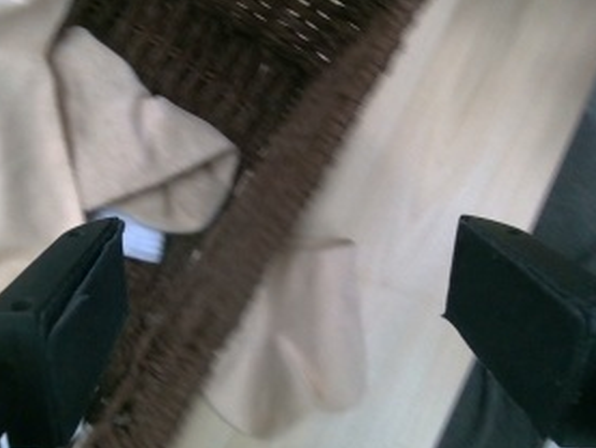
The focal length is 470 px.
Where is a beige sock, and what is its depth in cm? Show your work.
Pixel: (289, 371)
Endpoints: (257, 434), (354, 259)
Span in the image = √((354 − 257)² + (434 − 259)²) = 200 px
Physical span ≈ 10.7 cm
Depth = focal length × physical span / span in the image = 470 × 10.7 / 200 = 25.1 cm
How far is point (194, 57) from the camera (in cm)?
25.0
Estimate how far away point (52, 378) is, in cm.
6.7
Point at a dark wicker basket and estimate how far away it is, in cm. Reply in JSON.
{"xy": [254, 37], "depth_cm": 24.9}
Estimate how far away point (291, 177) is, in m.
0.150
